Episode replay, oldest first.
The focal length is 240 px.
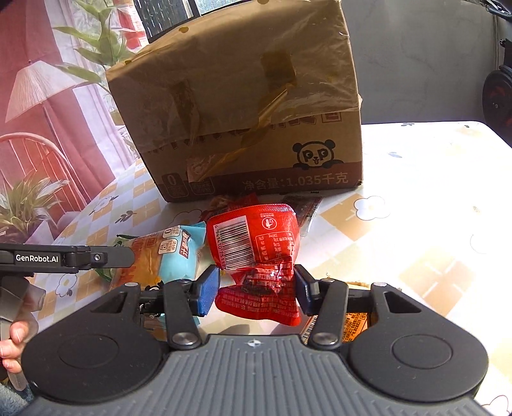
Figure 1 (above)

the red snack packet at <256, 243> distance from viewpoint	13.8cm
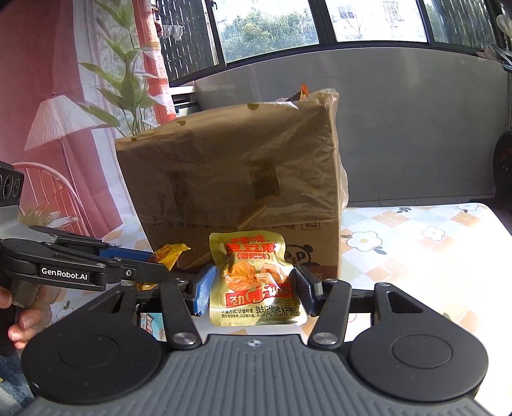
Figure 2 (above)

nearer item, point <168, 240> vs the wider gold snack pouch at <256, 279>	The wider gold snack pouch at <256, 279>
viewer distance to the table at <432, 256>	26.6cm
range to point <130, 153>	28.8cm
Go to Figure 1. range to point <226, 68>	20.4cm
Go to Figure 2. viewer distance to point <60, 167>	47.5cm
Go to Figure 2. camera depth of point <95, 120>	56.1cm
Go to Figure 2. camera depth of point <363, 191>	145.8cm
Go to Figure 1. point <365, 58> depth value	106.8cm
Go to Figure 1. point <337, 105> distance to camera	20.6cm
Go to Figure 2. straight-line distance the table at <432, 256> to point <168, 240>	39.2cm
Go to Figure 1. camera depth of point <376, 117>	129.8cm
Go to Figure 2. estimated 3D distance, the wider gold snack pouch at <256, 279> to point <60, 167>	64.1cm
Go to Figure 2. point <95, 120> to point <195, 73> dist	120.7cm
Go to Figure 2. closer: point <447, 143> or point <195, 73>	Point <447, 143>
